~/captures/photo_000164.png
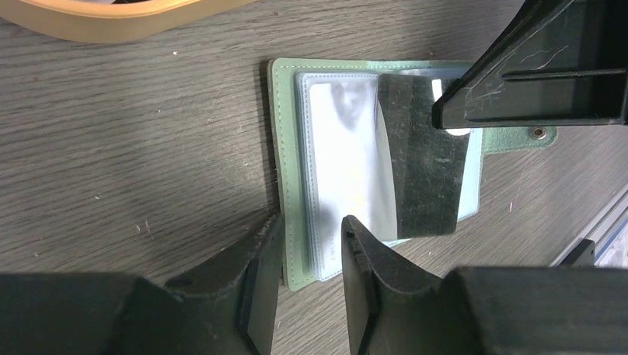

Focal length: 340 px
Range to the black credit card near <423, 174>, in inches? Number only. 7.1
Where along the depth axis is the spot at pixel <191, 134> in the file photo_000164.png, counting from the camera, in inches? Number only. 4.9
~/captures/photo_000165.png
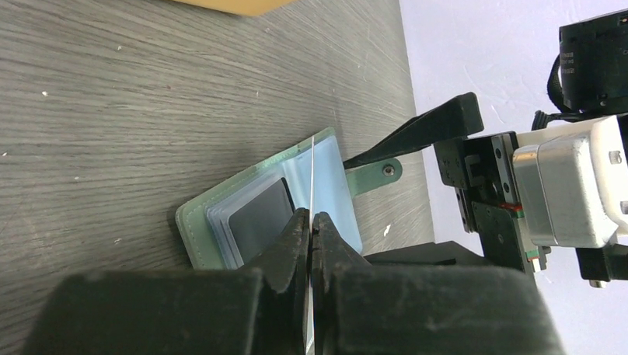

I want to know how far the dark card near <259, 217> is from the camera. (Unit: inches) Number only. 6.1
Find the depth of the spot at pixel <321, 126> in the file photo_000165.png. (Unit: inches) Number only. 10.1
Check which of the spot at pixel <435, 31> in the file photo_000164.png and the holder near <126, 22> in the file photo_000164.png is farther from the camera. spot at pixel <435, 31> in the file photo_000164.png
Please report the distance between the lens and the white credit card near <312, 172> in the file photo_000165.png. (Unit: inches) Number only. 8.4
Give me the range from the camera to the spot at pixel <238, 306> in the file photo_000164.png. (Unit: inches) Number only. 2.6
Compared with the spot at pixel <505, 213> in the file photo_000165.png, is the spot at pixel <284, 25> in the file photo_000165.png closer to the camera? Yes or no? No.
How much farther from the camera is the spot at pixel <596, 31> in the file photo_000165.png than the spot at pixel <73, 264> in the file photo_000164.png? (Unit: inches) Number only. 3.1
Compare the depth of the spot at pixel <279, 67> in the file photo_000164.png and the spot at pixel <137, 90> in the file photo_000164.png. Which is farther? spot at pixel <279, 67> in the file photo_000164.png
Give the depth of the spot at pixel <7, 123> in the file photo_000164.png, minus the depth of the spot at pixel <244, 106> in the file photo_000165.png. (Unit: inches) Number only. -3.3
